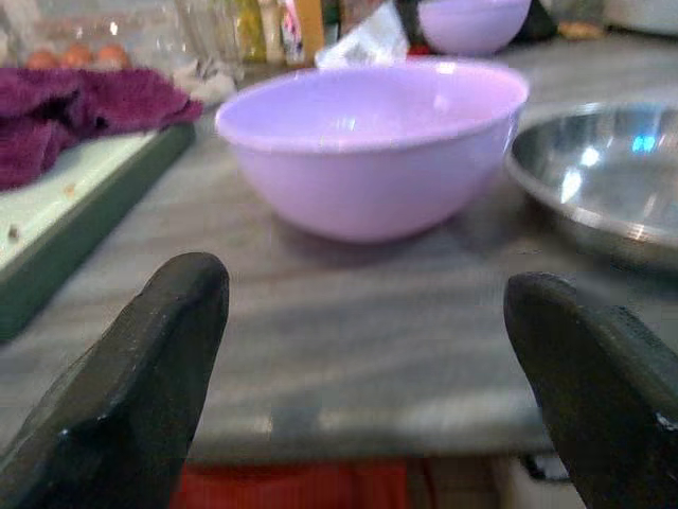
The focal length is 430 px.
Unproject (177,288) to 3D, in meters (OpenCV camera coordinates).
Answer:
(-0.030, 0.007, 0.077)

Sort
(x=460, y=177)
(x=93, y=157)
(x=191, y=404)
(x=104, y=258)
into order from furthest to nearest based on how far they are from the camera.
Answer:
(x=93, y=157), (x=104, y=258), (x=460, y=177), (x=191, y=404)

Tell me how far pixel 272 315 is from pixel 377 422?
2.54 inches

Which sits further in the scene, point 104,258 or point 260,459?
point 104,258

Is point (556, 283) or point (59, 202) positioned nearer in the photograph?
point (556, 283)

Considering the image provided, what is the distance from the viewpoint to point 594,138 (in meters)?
0.240

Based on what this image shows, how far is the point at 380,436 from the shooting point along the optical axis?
5.35 inches

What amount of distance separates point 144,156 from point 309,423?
0.813ft

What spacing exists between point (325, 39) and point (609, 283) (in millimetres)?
509

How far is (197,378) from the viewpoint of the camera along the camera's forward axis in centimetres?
8.0

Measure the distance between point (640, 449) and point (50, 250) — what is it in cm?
23.7

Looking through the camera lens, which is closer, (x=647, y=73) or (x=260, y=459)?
(x=260, y=459)

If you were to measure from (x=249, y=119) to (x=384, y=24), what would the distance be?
41.8 cm

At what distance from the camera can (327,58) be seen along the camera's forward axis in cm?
53.4

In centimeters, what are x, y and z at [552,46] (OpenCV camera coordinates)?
(27.2, -26.9, 55.5)

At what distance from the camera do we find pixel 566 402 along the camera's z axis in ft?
0.251

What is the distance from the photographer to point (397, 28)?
22.16 inches

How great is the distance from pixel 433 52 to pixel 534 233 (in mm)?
444

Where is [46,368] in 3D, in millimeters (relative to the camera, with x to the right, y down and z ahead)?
(-117, 46, 168)

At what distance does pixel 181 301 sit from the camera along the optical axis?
7.4cm

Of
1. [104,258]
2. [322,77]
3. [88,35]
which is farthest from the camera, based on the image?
[88,35]

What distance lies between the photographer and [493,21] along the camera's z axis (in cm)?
50.2

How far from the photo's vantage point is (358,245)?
212 millimetres
